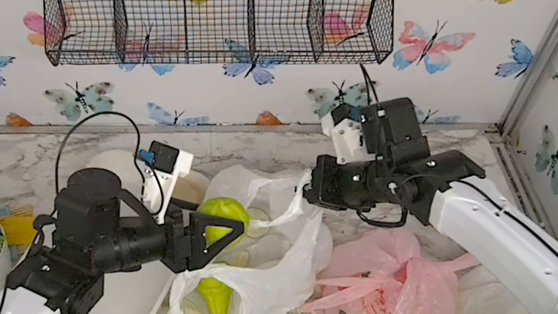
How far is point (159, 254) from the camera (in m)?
0.679
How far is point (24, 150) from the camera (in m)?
1.200
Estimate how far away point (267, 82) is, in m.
1.193
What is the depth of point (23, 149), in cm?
120.6
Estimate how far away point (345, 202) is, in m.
0.775
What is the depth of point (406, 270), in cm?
83.7
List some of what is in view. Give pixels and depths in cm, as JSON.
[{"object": "black wire mesh basket", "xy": [93, 3], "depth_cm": 100.1}]
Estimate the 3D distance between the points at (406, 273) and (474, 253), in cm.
25.9
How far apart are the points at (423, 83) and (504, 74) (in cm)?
16.5
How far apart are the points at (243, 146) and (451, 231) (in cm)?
64.5
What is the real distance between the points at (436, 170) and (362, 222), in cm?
13.8
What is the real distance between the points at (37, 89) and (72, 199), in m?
0.681
